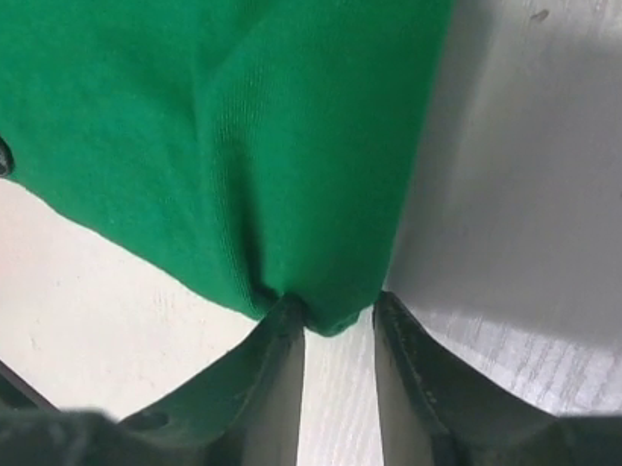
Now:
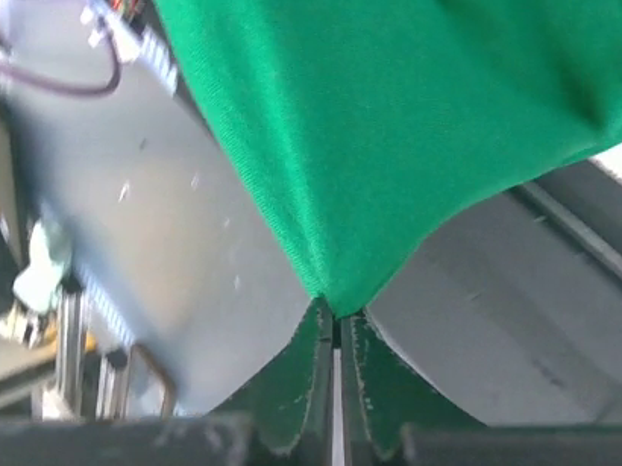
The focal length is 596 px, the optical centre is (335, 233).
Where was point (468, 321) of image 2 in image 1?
out of view
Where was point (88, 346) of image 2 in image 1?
out of view
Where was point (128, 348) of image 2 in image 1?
out of view
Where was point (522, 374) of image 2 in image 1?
out of view
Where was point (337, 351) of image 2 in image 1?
on the gripper
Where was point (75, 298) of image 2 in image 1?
out of view
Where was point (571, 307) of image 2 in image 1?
out of view
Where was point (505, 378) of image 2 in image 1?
out of view
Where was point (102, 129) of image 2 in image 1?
out of view
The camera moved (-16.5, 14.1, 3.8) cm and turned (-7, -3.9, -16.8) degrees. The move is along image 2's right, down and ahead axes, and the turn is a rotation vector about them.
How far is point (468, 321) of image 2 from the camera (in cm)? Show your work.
Same point in image 1: out of view, so can't triangulate
Depth by eye ≈ 32.0 cm
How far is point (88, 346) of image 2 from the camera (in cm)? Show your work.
Same point in image 1: out of view, so can't triangulate
Depth by eye ≈ 78.5 cm
